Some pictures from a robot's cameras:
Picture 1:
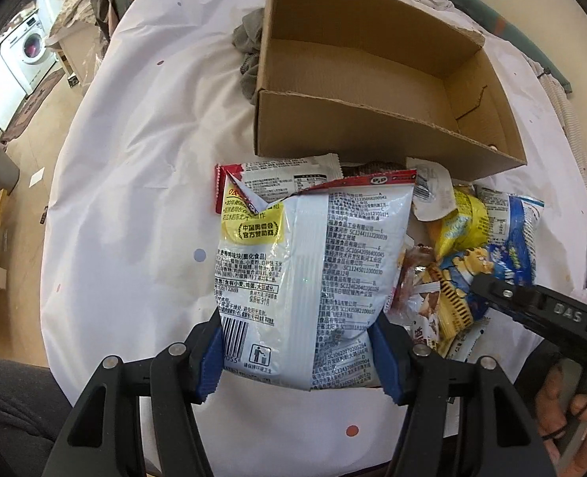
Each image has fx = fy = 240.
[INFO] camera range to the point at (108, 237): 17 cm
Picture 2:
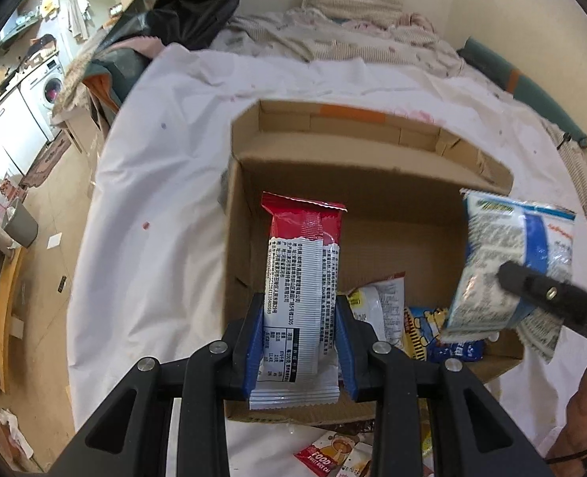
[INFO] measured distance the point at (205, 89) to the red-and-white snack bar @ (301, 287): 46 cm
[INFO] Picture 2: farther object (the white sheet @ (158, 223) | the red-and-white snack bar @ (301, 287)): the white sheet
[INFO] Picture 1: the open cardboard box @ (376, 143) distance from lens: 18 cm
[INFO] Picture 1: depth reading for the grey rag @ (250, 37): 23 cm
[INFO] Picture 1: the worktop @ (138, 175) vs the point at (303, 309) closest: the point at (303, 309)
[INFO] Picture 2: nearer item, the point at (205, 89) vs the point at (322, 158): the point at (322, 158)
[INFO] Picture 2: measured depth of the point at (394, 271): 25 cm
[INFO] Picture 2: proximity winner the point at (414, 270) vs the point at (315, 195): the point at (315, 195)
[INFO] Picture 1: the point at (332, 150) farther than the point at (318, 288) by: 11 cm
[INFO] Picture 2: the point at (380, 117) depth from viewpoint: 31 cm
